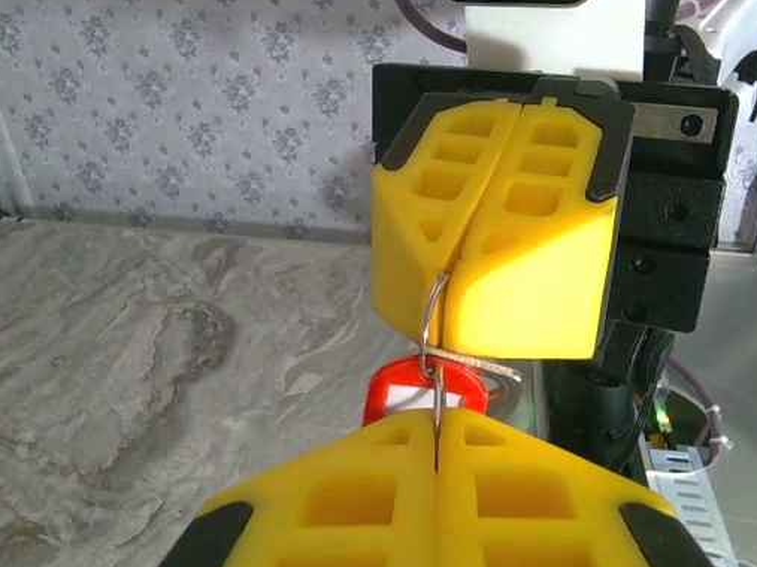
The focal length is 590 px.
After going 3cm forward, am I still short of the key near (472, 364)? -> No.
